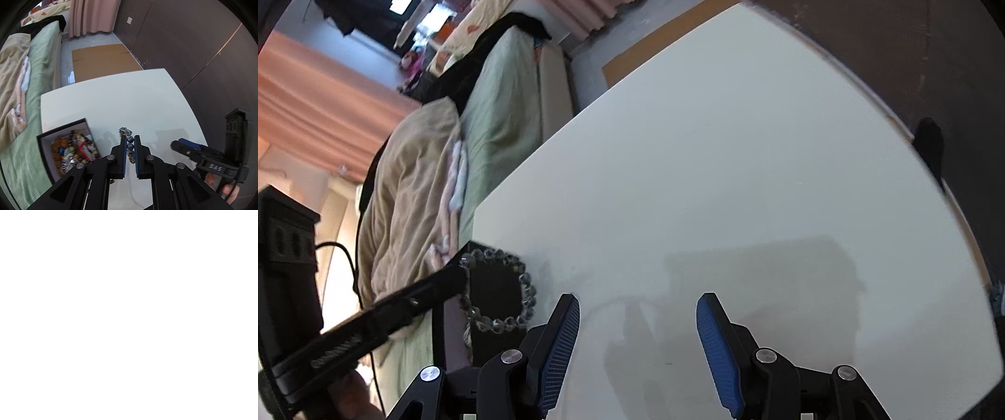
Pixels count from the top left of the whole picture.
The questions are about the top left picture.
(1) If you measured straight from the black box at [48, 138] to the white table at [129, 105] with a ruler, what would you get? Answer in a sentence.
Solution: It comes to 203 mm.
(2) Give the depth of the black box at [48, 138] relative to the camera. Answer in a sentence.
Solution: The camera is 133 mm from the black box at [48, 138].
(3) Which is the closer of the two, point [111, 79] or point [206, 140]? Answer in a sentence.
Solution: Point [111, 79] is closer.
